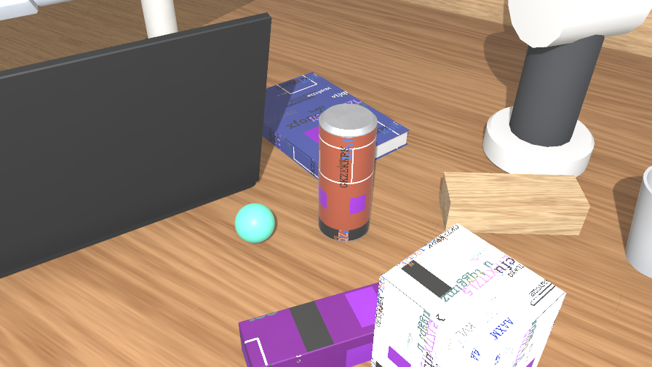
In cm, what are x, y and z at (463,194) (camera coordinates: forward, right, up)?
(57.6, 13.9, -1.1)

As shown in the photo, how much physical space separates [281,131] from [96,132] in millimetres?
267

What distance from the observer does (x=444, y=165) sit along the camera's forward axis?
0.681m

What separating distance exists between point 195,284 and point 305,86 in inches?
14.02

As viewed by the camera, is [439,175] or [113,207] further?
[439,175]

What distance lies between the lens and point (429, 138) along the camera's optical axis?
72.7 centimetres

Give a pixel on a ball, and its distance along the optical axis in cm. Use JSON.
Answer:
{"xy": [255, 223], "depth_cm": 54.8}

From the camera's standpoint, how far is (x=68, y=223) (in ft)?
1.731

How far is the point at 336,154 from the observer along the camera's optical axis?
507mm

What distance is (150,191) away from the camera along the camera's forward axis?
556 mm

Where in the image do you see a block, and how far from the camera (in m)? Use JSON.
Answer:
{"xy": [513, 203], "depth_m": 0.565}

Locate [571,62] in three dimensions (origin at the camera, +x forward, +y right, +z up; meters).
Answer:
(0.587, 0.253, 0.125)

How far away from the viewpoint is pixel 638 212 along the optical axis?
20.78 inches

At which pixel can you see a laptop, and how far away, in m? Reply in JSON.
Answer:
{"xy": [128, 137], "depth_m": 0.490}

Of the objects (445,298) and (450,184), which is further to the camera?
(450,184)

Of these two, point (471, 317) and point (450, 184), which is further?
point (450, 184)

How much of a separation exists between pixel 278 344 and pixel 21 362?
8.41 inches

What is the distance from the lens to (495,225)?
58.2 cm

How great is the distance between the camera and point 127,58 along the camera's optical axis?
43.2cm

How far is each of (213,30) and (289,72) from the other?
1.356 ft

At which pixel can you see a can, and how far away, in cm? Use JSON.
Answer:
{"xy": [346, 170], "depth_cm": 51.6}
